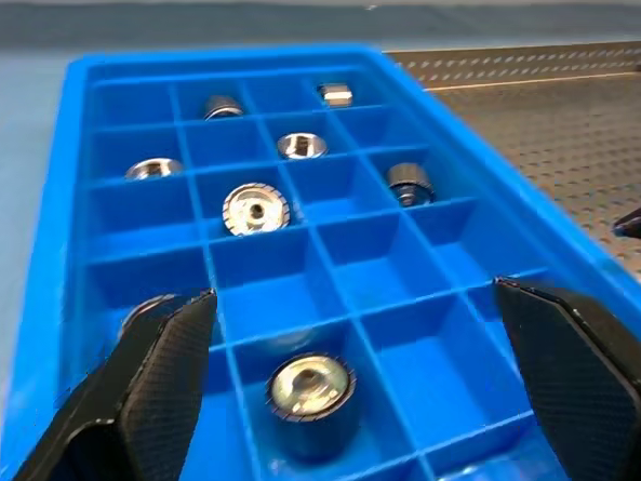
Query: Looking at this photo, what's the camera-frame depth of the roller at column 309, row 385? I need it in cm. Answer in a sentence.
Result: Relative to the camera, the roller at column 309, row 385 sits at a depth of 16.1cm.
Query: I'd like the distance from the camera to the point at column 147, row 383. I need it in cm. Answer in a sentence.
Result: Along the camera's viewing axis, the point at column 147, row 383 is 6.6cm out.
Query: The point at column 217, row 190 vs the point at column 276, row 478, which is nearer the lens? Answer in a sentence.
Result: Between the point at column 217, row 190 and the point at column 276, row 478, the lens is nearest to the point at column 276, row 478.
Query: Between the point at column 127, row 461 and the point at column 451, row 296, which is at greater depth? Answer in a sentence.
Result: From the camera's viewpoint, the farther of the point at column 127, row 461 and the point at column 451, row 296 is the point at column 451, row 296.
